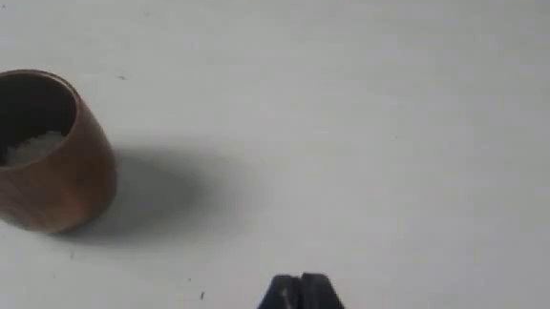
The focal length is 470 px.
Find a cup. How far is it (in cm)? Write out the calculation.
Pixel: (67, 184)
Endpoints: (58, 76), (58, 232)
Apparent span = 232 - 76 = 156 px
True span: about 9.0 cm
Depth = focal length * true span / apparent span = 470 * 9.0 / 156 = 27.1 cm
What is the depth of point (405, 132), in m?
0.370
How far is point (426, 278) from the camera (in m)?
0.308
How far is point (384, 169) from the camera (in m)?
0.350
